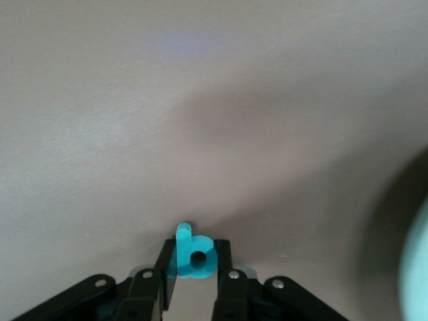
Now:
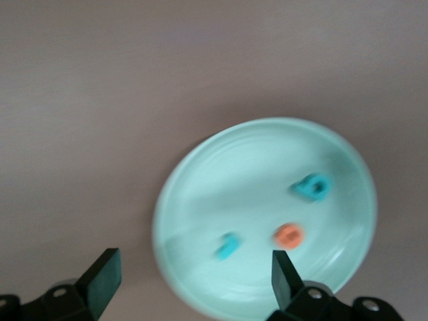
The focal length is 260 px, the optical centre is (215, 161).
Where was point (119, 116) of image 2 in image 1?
[310, 116]
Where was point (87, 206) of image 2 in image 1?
[264, 256]
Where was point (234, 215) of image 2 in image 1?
out of view
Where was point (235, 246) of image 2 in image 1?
out of view
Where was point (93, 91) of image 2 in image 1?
[271, 83]
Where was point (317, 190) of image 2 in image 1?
out of view
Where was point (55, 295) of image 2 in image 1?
on the gripper
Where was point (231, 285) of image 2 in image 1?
out of view
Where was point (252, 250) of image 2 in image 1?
out of view
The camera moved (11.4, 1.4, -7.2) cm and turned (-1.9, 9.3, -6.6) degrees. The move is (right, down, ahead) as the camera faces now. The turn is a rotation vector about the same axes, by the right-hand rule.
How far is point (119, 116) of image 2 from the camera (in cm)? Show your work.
In image 1: (310, 116)
Lens distortion: small
Without the rotation = (310, 116) rotated by (1.9, -9.3, 6.6) degrees = (270, 118)
Disparity in x = 270 - 119 = 151 px
Pixels from centre = 270 - 215 = 55 px
Depth = (focal length * move right - pixels from centre * move ahead) / disparity = (260 * 11.4 - 55 * (-7.2)) / 151 = (2964 - (-396)) / 151 = 3360 / 151 = 22.3 cm
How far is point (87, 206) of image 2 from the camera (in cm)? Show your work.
In image 1: (264, 256)
Lens distortion: small
Without the rotation = (264, 256) rotated by (1.9, -9.3, 6.6) degrees = (211, 248)
Disparity in x = 211 - 87 = 124 px
Pixels from centre = 211 - 215 = -4 px
Depth = (focal length * move right - pixels from centre * move ahead) / disparity = (260 * 11.4 - (-4) * (-7.2)) / 124 = (2964 - 28.8) / 124 = 2935.2 / 124 = 23.7 cm
